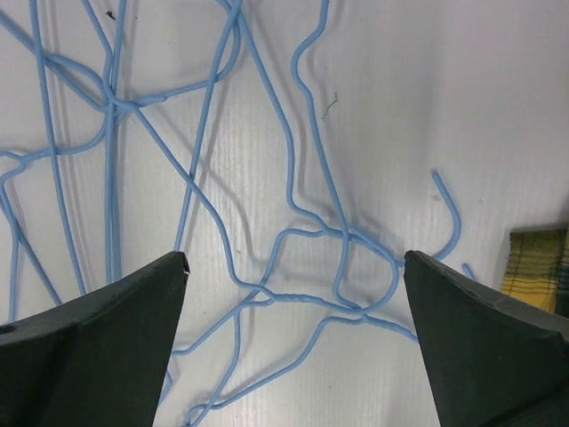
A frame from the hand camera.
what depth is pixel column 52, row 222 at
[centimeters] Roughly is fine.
Its depth is about 28 centimeters.
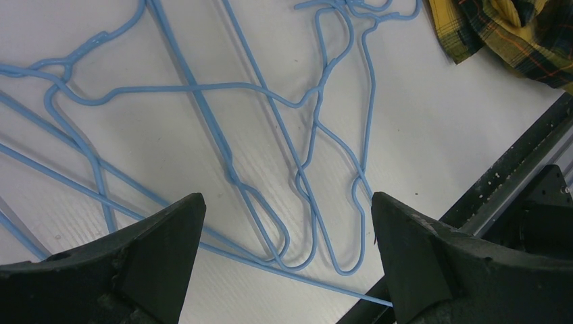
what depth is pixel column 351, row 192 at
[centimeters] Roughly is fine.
Its depth is about 26 centimeters.
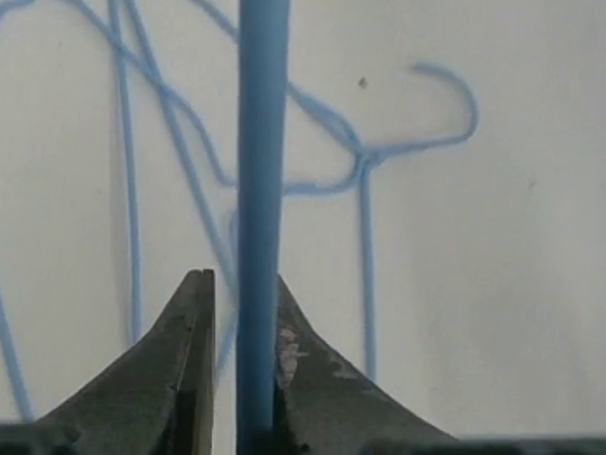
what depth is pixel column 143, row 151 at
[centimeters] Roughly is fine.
Its depth is about 38 centimeters.
